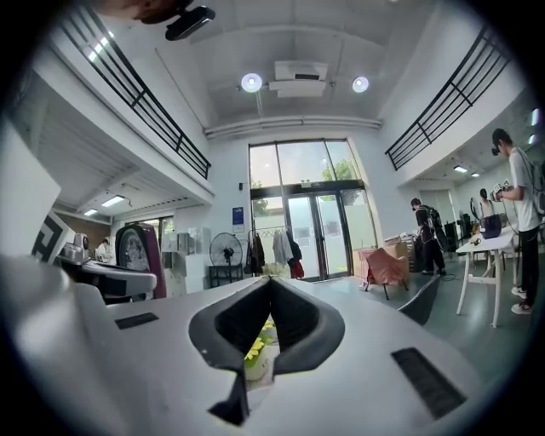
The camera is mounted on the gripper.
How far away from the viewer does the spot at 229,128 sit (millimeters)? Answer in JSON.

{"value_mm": 3458}

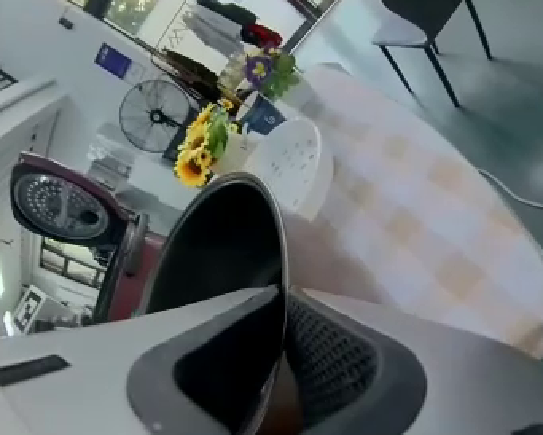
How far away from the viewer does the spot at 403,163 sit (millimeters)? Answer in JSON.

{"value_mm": 246}

